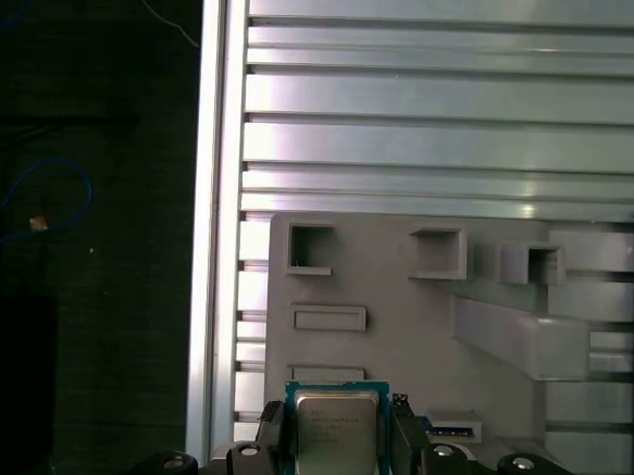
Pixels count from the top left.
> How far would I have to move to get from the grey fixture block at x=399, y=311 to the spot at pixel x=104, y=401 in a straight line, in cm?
Approximately 111.9 centimetres.
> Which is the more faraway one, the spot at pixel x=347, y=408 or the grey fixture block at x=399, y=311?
The grey fixture block at x=399, y=311 is more distant.
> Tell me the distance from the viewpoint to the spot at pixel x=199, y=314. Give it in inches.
Roughly 13.3 inches from the viewpoint.
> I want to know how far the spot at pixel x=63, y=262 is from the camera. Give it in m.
I'd say 1.182 metres.
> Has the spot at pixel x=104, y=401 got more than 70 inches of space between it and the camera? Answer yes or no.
no
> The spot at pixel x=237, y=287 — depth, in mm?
Maybe 342 millimetres.
